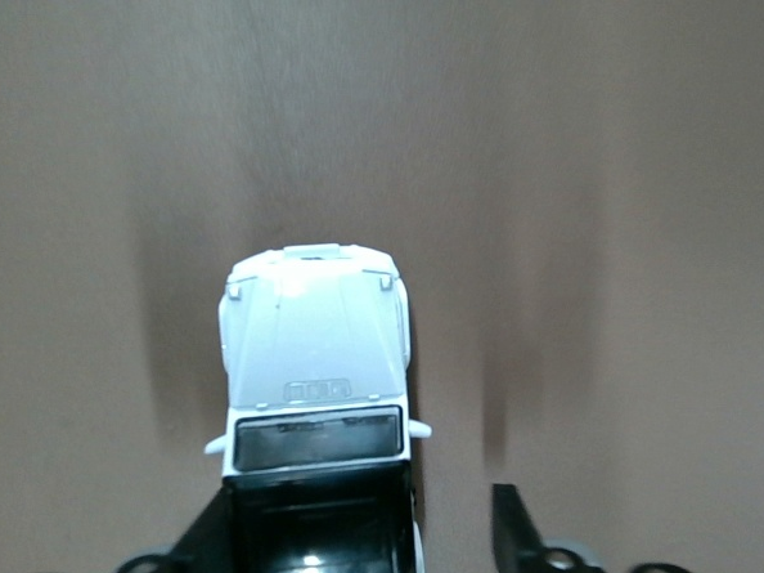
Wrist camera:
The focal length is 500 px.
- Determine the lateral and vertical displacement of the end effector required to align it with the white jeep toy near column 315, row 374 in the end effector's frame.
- Left by 1.3 centimeters and up by 4.9 centimeters.
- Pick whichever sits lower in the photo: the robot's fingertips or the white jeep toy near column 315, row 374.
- The robot's fingertips.
